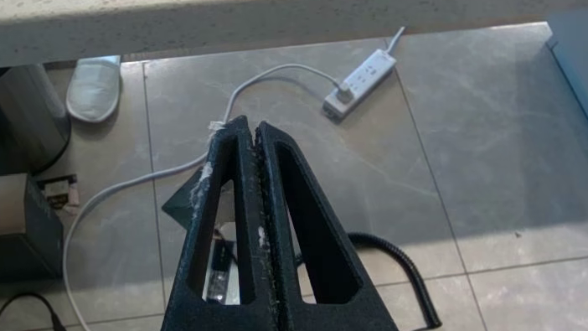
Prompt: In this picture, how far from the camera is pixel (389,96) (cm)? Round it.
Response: 136 centimeters.

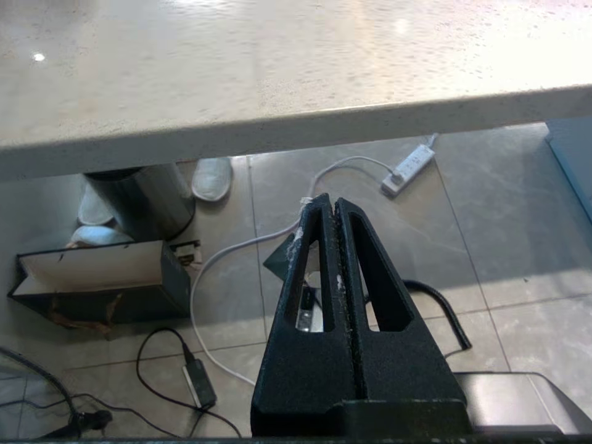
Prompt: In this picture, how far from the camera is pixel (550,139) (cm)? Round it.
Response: 133 centimeters.

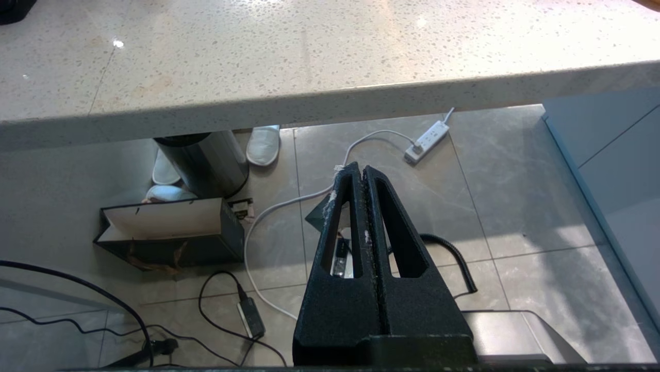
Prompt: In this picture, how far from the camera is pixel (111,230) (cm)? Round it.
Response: 86 centimeters.

